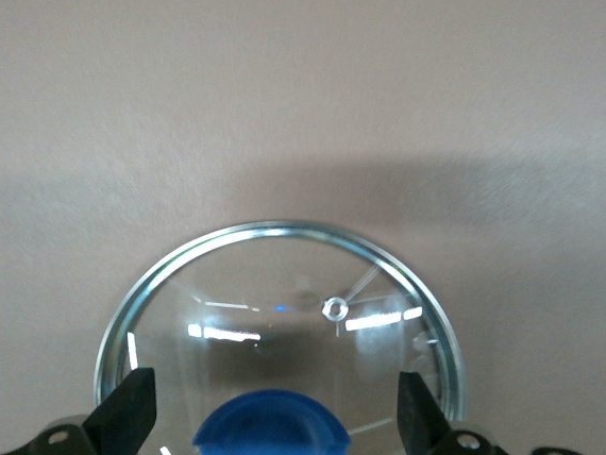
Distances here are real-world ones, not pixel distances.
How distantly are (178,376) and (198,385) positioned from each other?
0.010 m

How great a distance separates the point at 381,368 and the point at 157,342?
106 millimetres

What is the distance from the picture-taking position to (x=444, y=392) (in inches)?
7.64

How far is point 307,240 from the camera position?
0.188 metres

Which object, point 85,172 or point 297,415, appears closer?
point 297,415

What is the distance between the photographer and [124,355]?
0.191 m

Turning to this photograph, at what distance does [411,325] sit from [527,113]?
0.360 ft

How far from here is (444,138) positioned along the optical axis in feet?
0.609

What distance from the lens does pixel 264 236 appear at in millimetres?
188

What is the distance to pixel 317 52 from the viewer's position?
0.182 meters

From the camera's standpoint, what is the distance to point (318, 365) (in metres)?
0.194

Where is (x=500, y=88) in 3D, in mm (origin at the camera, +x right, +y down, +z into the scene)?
(88, -62, 184)

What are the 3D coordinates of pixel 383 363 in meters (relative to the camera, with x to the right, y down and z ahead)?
(0.038, 0.065, 0.194)

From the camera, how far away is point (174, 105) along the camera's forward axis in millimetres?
183

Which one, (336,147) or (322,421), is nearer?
(322,421)

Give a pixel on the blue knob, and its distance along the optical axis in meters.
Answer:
[273, 452], 0.134 meters

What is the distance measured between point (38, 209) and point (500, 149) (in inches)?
8.29
